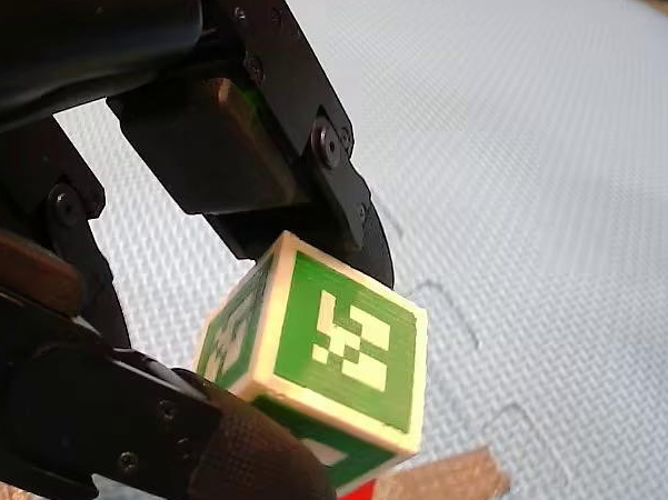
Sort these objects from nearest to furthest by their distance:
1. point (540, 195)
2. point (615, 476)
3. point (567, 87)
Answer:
point (615, 476)
point (540, 195)
point (567, 87)

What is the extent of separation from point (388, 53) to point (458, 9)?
0.105 metres

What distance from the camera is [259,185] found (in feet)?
0.400

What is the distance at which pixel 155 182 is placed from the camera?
283mm

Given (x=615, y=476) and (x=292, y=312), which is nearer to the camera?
(x=292, y=312)

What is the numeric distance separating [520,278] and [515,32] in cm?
24.7

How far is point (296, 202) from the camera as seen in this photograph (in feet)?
0.421

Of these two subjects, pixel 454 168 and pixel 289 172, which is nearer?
pixel 289 172

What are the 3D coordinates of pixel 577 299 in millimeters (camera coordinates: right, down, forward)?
(90, 17, 261)

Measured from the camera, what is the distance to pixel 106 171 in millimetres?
285

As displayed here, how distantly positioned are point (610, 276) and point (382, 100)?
0.466 ft

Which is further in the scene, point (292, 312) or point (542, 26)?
point (542, 26)

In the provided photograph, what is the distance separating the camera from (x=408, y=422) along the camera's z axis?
0.122 m

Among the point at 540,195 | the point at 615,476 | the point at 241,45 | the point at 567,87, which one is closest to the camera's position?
the point at 241,45

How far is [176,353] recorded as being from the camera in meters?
0.221

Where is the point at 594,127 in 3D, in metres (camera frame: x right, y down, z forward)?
(0.139, -0.067, 0.369)

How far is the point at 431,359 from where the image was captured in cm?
22.9

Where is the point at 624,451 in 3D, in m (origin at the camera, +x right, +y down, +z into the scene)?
(0.092, 0.061, 0.209)

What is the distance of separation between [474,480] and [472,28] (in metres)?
0.327

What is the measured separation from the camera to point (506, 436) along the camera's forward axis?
0.209m

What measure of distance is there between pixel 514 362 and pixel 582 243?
0.080 meters

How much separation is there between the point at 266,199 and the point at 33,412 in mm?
57

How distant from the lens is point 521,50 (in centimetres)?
43.1
